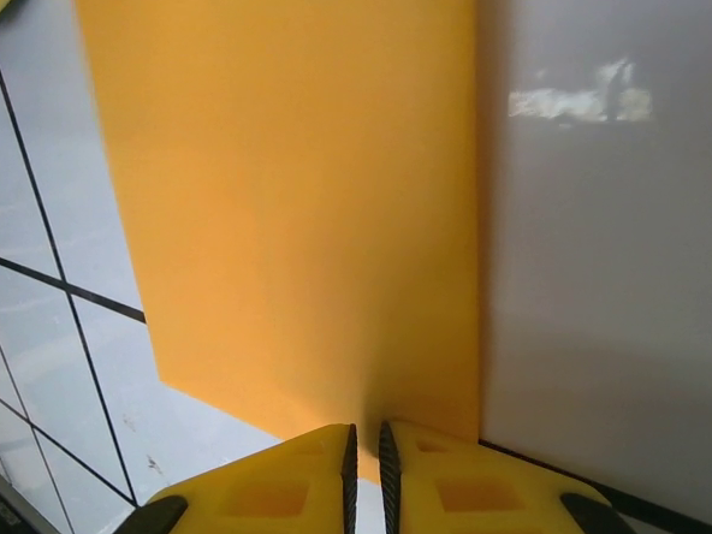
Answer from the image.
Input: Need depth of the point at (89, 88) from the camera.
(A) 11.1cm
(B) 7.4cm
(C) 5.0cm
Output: A
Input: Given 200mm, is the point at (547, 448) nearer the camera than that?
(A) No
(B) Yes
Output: B
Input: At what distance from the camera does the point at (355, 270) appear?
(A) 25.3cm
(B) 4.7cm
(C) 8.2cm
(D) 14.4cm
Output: C
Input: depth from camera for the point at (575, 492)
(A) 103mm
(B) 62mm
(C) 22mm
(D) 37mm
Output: B
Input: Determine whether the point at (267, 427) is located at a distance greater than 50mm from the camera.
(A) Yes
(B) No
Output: A
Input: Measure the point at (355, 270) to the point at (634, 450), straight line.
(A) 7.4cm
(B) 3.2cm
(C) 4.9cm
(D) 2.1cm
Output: C
